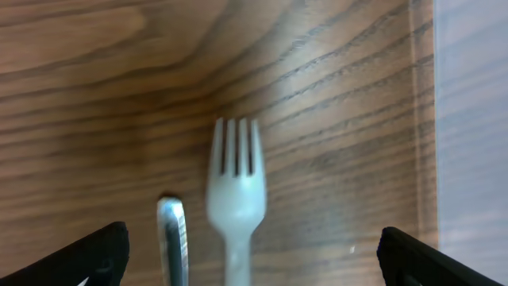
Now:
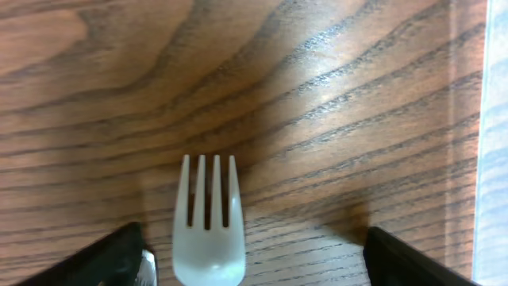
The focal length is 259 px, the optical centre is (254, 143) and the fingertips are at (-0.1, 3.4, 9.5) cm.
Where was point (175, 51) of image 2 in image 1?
[213, 38]
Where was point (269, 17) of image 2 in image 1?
[284, 12]
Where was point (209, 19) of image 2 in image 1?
[240, 13]
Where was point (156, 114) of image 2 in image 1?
[196, 86]
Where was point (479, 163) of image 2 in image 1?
[436, 124]
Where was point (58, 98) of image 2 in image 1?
[119, 75]
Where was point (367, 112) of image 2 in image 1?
[357, 84]
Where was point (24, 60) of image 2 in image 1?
[94, 45]
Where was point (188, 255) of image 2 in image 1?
[221, 199]
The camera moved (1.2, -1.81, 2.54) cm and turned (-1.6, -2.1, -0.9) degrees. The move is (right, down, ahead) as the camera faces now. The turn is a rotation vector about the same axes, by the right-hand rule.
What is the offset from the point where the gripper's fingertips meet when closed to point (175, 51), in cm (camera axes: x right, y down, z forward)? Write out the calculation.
Match in image 1: (213, 38)
Lens distortion: small
With the camera's turn undone = (213, 38) rotated by (1.6, 2.1, 0.9) degrees = (224, 29)
Shift in x = 224 - 175 = 49 px
Pixels from centre = 224 - 254 = -30 px
Depth = (focal length · move right - pixels from centre · move ahead) / shift = (259 · 1.2 - (-30) · 2.54) / 49 = (310.8 - (-76.2)) / 49 = 387 / 49 = 7.9 cm
Right of the camera = (x - centre x) · depth / focal length = (175 - 254) · 7.9 / 259 = -2.4 cm
Down from the camera = (y - centre y) · depth / focal length = (51 - 143) · 7.9 / 259 = -2.8 cm
From the fingertips = (right, down, depth) - fingertips = (-2.4, -2.8, 7.9) - (-0.1, 3.4, 9.5) = (-2.3, -6.2, -1.6) cm
Between the fingers? no
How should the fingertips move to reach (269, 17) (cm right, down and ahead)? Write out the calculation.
Match in image 1: (284, 12)
Lens distortion: small
With the camera's turn undone = (284, 12) rotated by (1.6, 2.1, 0.9) degrees = (296, 3)
Shift in x = 296 - 269 = 27 px
Pixels from centre = 296 - 254 = 42 px
Depth = (focal length · move right - pixels from centre · move ahead) / shift = (259 · 1.2 - 42 · 2.54) / 27 = (310.8 - 106.68) / 27 = 204.12 / 27 = 7.6 cm
Right of the camera = (x - centre x) · depth / focal length = (269 - 254) · 7.6 / 259 = 0.4 cm
Down from the camera = (y - centre y) · depth / focal length = (17 - 143) · 7.6 / 259 = -3.7 cm
From the fingertips = (right, down, depth) - fingertips = (0.4, -3.7, 7.6) - (-0.1, 3.4, 9.5) = (0.5, -7.1, -1.9) cm
Between the fingers? no
